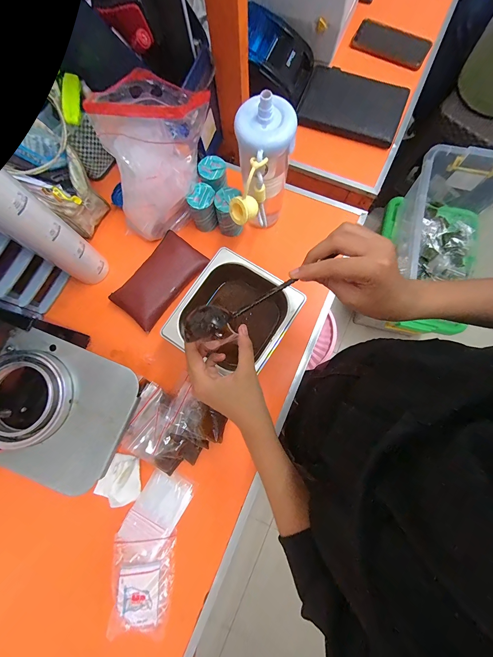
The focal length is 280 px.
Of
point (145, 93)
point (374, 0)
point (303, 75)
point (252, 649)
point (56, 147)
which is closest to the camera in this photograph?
point (145, 93)

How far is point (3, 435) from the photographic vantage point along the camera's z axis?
1.137 ft

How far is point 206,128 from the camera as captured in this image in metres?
0.542

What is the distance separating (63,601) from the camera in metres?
0.929

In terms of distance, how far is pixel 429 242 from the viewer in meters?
1.048

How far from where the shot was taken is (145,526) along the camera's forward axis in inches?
17.58

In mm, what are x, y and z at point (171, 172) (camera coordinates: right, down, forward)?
(-125, -260, 458)

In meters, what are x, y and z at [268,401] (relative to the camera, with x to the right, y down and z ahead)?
(0.050, 0.167, 0.634)

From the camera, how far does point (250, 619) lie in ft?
4.133

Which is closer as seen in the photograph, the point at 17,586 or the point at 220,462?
the point at 220,462

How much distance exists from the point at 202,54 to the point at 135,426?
0.605m

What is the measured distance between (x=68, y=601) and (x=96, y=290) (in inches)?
43.90

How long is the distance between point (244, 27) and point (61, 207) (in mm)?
397

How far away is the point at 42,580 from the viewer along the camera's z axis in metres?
0.913

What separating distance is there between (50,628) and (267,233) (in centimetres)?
131.9

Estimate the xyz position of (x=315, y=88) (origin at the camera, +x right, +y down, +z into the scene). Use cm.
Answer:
(14.6, -51.0, 58.4)

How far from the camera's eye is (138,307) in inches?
19.98

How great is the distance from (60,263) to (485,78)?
4.197 ft

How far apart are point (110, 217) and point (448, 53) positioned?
1.137 meters

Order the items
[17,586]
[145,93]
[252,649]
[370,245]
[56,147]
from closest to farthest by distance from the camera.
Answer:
[370,245] < [145,93] < [56,147] < [17,586] < [252,649]

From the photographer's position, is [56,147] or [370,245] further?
[56,147]

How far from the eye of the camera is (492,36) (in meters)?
0.731

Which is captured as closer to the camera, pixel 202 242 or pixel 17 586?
pixel 202 242
